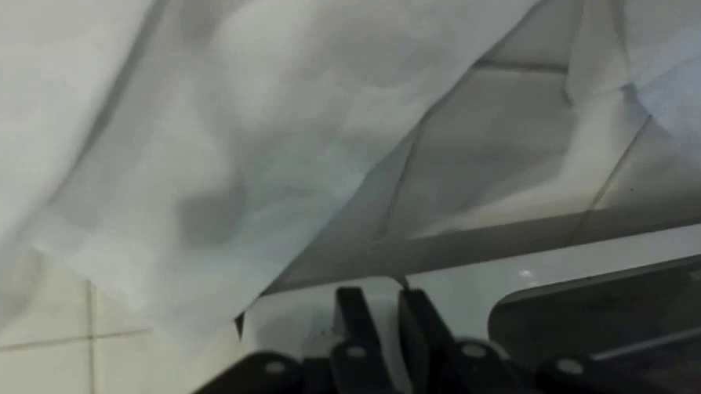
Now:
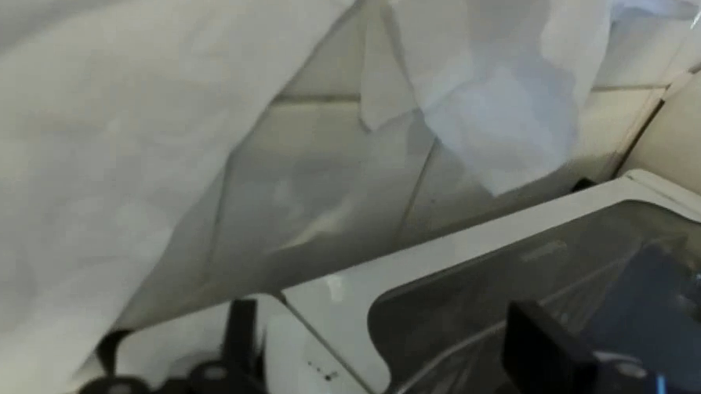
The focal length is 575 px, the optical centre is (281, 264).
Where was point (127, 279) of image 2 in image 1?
[320, 213]
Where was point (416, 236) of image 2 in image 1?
[605, 226]
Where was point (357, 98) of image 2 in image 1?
[564, 68]
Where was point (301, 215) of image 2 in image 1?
[485, 185]
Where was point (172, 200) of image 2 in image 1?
[369, 146]
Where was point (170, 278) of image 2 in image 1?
[351, 227]
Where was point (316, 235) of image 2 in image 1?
[496, 207]
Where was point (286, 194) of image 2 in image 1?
[473, 161]
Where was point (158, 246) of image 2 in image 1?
[351, 187]
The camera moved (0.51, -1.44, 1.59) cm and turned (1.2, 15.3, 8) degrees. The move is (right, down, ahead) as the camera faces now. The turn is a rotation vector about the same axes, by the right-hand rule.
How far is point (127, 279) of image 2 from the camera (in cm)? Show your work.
Same point in image 1: (320, 213)
Lens distortion: small
With the camera's turn undone = (320, 213) rotated by (-1.2, -15.3, -8) degrees = (159, 230)
Shift in y = 230 - 279 = -49 px
Pixels from centre = 230 - 264 = -34 px
Depth = (focal length * move down - pixels from centre * move ahead) / shift = (575 * (-1.44) - (-34) * 1.59) / (-49) = (-828 - (-54.06)) / (-49) = -773.94 / (-49) = 15.8 cm
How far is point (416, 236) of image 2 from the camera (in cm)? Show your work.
Same point in image 1: (605, 226)
Lens distortion: small
With the camera's turn undone = (605, 226) rotated by (-1.2, -15.3, -8) degrees = (419, 211)
Shift in y = 211 - 236 = -25 px
Pixels from centre = 211 - 264 = -53 px
Depth = (focal length * move down - pixels from centre * move ahead) / shift = (575 * (-1.44) - (-53) * 1.59) / (-25) = (-828 - (-84.27)) / (-25) = -743.73 / (-25) = 29.7 cm
